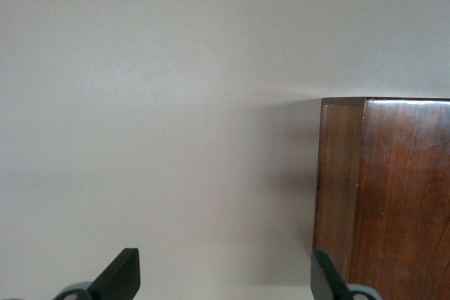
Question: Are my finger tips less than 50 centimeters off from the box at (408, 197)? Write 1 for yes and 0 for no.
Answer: 1

